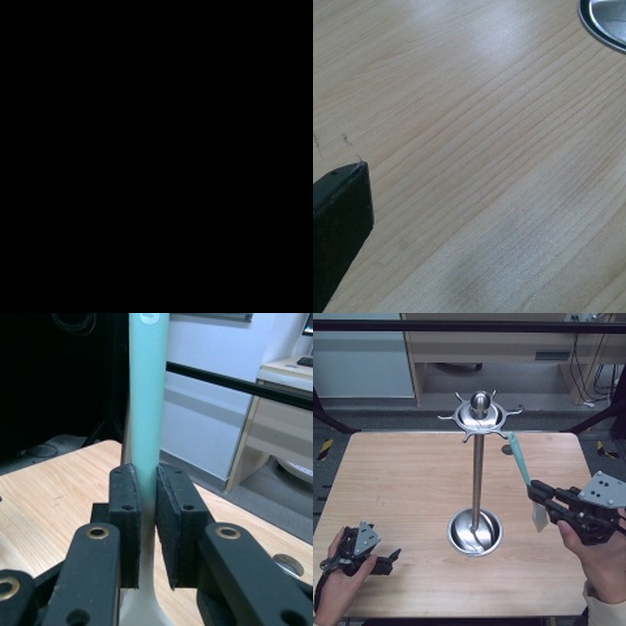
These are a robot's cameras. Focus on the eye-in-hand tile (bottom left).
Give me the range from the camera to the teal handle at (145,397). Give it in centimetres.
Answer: 8.5 centimetres
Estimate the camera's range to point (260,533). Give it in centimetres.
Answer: 57.6 centimetres
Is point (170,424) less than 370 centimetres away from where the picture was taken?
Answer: yes
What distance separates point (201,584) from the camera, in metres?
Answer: 0.079 metres
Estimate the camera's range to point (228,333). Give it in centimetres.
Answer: 146.5 centimetres
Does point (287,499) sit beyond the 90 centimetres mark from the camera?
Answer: yes
